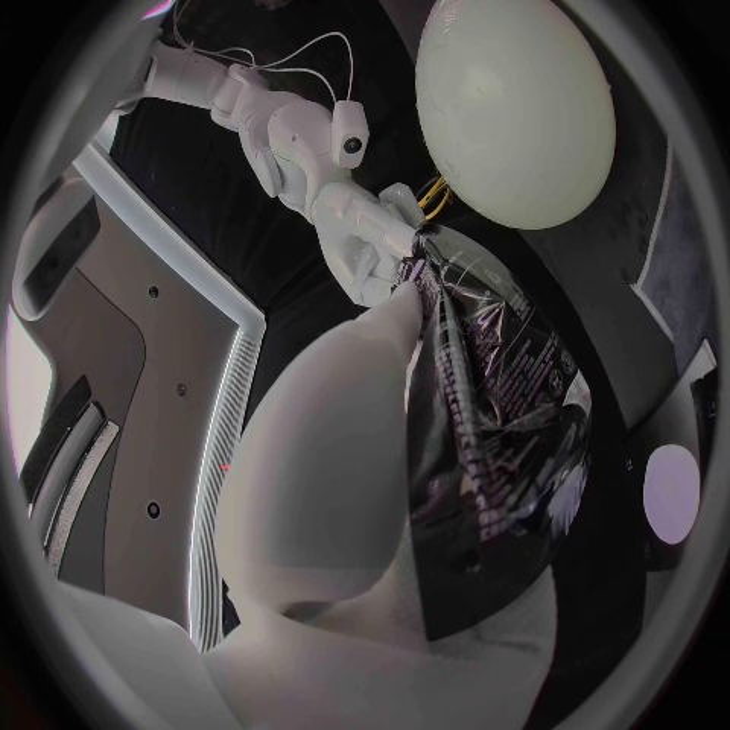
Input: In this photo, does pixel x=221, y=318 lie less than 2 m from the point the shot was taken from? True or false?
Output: true
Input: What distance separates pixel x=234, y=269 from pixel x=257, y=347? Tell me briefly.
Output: Approximately 0.53 m.
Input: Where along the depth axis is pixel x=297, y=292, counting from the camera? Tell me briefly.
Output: Looks like 1.44 m.
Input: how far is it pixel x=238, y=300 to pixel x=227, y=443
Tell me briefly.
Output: About 0.88 m, straight-line.
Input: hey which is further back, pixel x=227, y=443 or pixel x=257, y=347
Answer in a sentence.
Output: It would be pixel x=257, y=347.
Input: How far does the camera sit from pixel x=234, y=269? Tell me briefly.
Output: Close to 1.35 m.
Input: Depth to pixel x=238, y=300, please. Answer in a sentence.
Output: That's 1.42 m.
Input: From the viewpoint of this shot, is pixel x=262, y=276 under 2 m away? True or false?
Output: true
